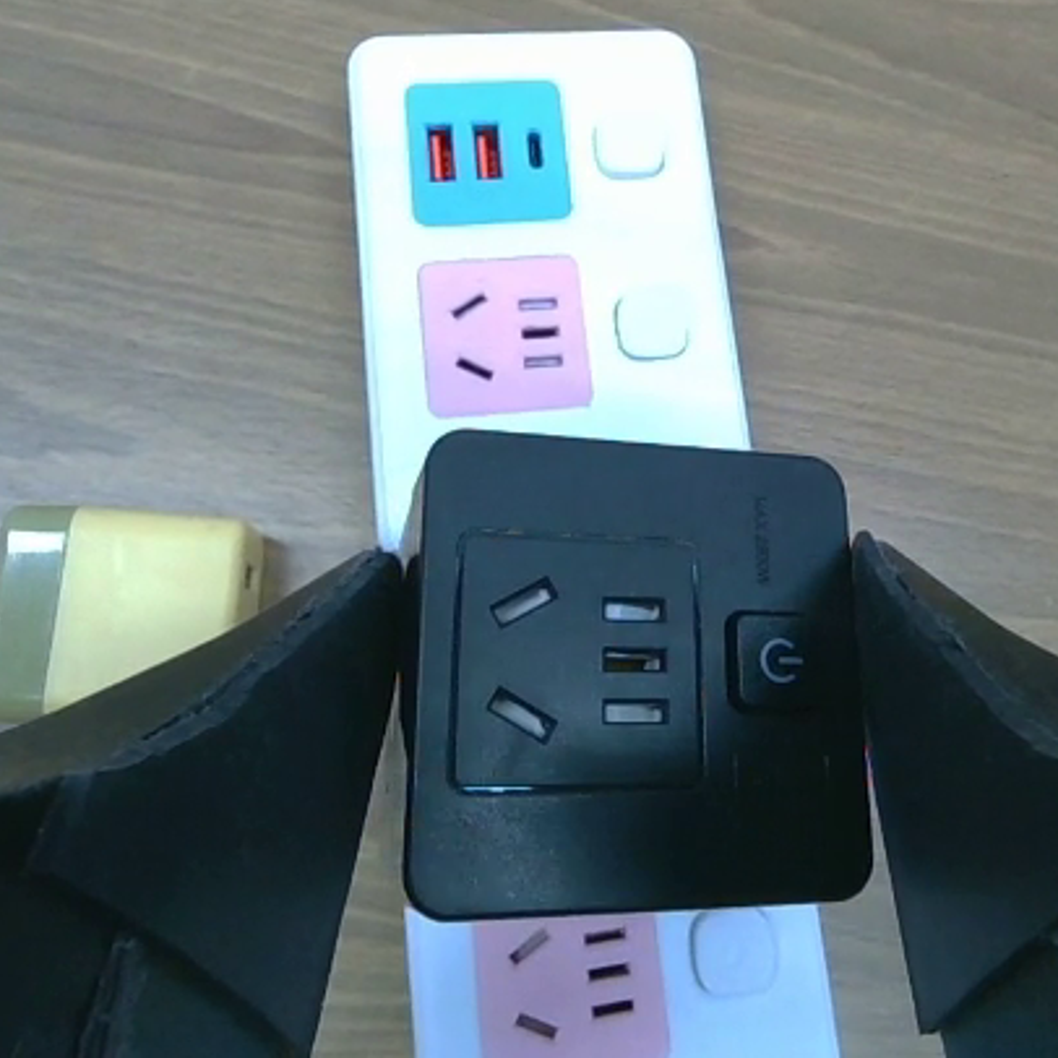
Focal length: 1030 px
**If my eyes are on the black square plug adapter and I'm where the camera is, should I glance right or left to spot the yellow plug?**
left

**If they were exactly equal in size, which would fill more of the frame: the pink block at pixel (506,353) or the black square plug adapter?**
the black square plug adapter

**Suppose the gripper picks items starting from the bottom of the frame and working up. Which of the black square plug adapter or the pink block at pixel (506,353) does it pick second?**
the pink block

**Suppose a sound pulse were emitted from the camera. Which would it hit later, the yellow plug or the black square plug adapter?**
the yellow plug

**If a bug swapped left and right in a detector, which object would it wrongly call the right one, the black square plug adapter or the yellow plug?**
the yellow plug

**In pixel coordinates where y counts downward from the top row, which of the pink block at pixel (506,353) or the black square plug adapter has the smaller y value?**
the pink block

